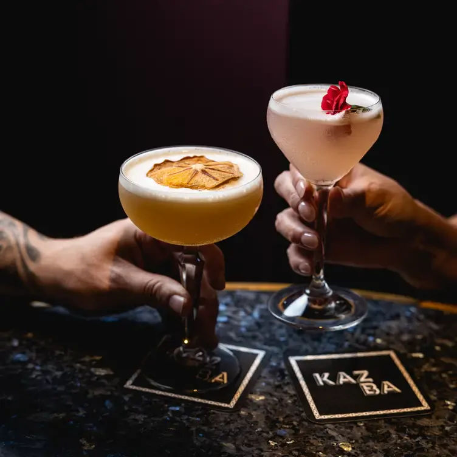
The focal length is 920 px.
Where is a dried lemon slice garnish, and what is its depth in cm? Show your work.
Position in the image: (194, 172)
Opposite edges: (146, 175), (241, 172)
Size in pixels = √((241 − 146)² + (175 − 172)²) = 95 px
Actual size ≈ 6.4 cm
Distance = focal length × actual size ÷ size in pixels = 920 × 6.4 ÷ 95 = 62.0 cm
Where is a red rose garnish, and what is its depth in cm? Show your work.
Position in the image: (335, 99)
Opposite edges: (327, 113), (346, 84)
Size in pixels = √((346 − 327)² + (113 − 84)²) = 35 px
Actual size ≈ 2.4 cm
Distance = focal length × actual size ÷ size in pixels = 920 × 2.4 ÷ 35 = 63.1 cm
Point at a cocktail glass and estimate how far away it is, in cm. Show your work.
Position in the image: (189, 235)
Opposite edges: (189, 392), (191, 146)
Size in pixels = √((191 − 189)² + (392 − 146)²) = 246 px
Actual size ≈ 16.5 cm
Distance = focal length × actual size ÷ size in pixels = 920 × 16.5 ÷ 246 = 61.7 cm
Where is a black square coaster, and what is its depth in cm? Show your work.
Position in the image: (356, 386)
Opposite edges: (293, 379), (425, 395)
Size in pixels = √((425 − 293)² + (395 − 379)²) = 133 px
Actual size ≈ 9.4 cm
Distance = focal length × actual size ÷ size in pixels = 920 × 9.4 ÷ 133 = 65.0 cm
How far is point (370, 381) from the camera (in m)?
0.65
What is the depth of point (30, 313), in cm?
73.0
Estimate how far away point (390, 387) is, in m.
0.64
